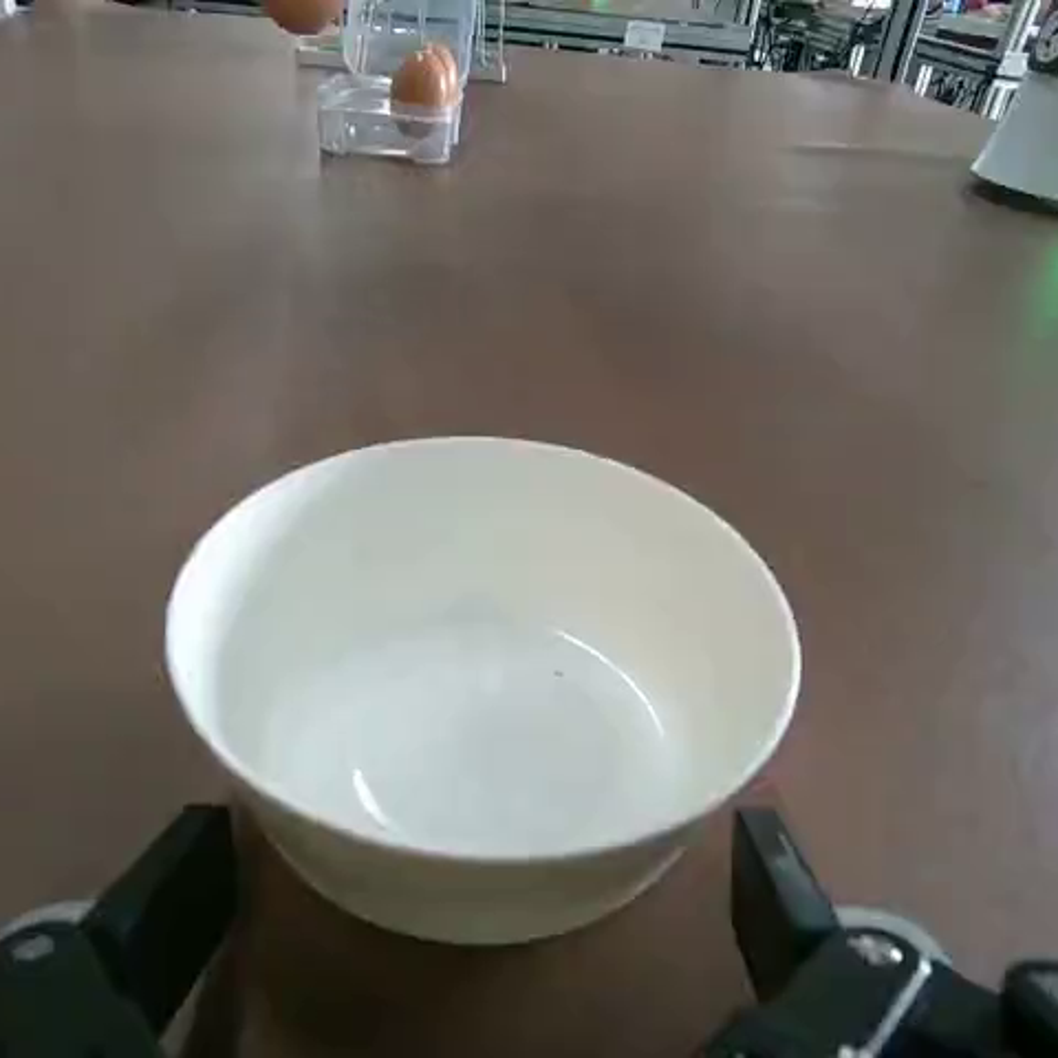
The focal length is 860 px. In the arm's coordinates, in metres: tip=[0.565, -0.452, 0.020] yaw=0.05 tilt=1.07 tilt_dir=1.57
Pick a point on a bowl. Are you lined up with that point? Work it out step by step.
Bowl: at (486, 662)
Going straight down, the gripper lands at: (484, 855)
Gap right in the image: about -0.003 m
Gap up in the image: about 0.048 m
Image right, in the arm's axes = (cos(yaw), sin(yaw)) = (cos(0.05), sin(0.05)) = (0.999, 0.050)
Image up, in the arm's axes = (-sin(yaw), cos(yaw)) = (-0.050, 0.999)
Move = gap right * image right + gap up * image up = -0.003 * (0.999, 0.050) + 0.048 * (-0.050, 0.999) = (-0.005, 0.048) m
Target = tip + move = (0.565, -0.452) + (-0.005, 0.048) = (0.560, -0.404) m
Distance to move = sqrt((-0.005)^2 + 0.048^2) = 0.048 m
Lined up (within 0.02 m)? 0.048 >= 0.02, so no
